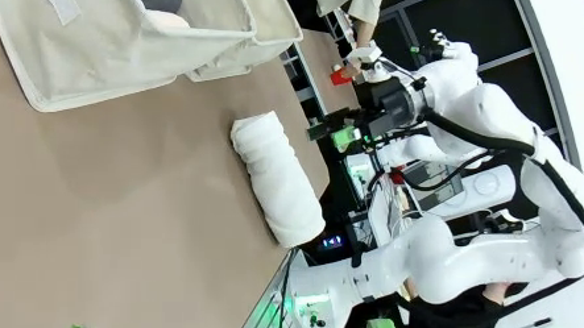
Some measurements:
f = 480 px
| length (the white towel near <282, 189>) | 207 millimeters |
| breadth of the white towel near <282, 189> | 79 millimeters |
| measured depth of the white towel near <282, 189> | 712 millimeters |
